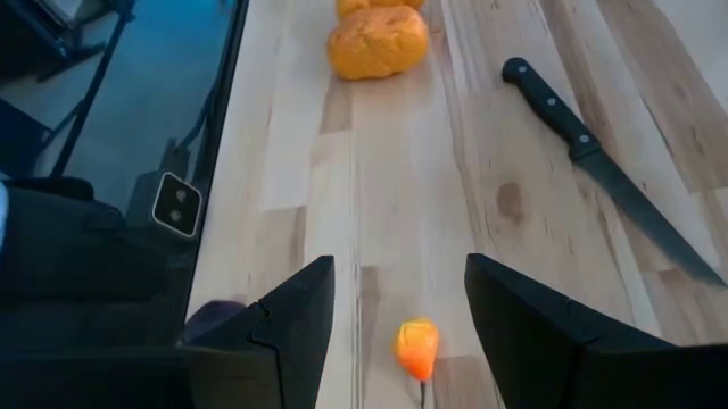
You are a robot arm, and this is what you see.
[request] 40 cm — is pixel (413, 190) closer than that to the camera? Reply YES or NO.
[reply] YES
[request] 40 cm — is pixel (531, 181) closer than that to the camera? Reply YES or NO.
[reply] YES
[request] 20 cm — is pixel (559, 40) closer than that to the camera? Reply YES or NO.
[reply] NO
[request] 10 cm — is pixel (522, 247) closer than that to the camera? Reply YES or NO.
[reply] NO
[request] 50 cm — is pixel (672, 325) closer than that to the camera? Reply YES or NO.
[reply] YES
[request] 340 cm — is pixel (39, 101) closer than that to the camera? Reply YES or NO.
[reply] YES
